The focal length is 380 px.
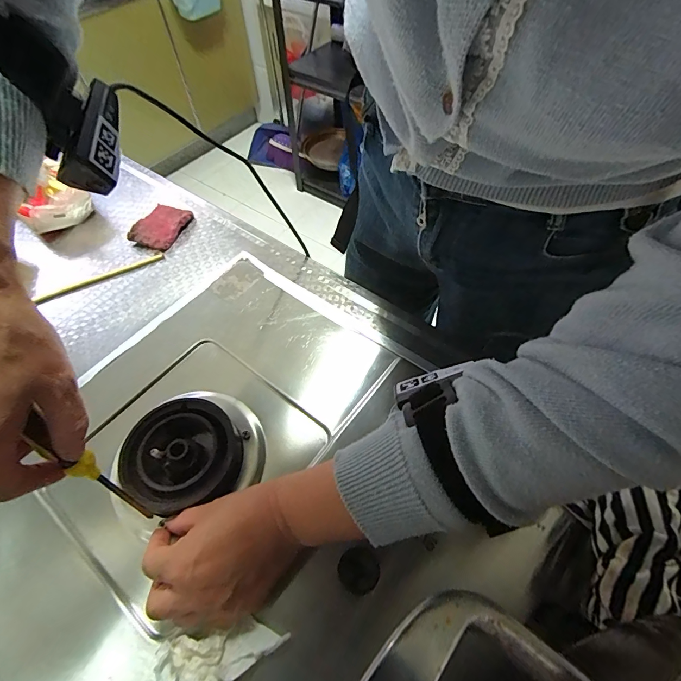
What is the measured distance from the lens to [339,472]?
0.793 ft

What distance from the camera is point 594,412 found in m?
0.16

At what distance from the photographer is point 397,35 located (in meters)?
0.19

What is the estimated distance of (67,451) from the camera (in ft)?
0.80

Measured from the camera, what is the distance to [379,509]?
22.6cm

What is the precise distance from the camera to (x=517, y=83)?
0.17 m

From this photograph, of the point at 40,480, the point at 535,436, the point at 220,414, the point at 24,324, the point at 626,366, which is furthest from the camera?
the point at 220,414

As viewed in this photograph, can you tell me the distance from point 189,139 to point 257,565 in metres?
2.17

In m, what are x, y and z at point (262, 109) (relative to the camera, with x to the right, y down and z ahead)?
(-0.464, -1.375, 2.277)

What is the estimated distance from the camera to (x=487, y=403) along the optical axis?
19.9 cm

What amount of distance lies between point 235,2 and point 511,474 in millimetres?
2447

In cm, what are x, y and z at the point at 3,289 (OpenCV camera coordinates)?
(-17.1, -2.6, 19.4)

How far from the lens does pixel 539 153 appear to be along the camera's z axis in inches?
8.02

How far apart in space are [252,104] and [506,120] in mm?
2472

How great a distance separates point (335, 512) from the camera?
26.2 centimetres

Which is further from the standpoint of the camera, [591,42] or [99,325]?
[99,325]

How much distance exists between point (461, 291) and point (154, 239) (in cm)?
42.5

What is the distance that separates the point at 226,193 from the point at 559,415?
7.098ft

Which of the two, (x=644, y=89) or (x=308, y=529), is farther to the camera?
(x=308, y=529)

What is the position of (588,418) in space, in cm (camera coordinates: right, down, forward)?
(10.6, 3.3, 16.3)

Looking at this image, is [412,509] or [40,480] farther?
[40,480]

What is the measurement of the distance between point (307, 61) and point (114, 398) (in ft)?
5.46

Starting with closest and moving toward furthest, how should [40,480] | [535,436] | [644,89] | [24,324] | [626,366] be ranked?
[644,89]
[626,366]
[535,436]
[24,324]
[40,480]
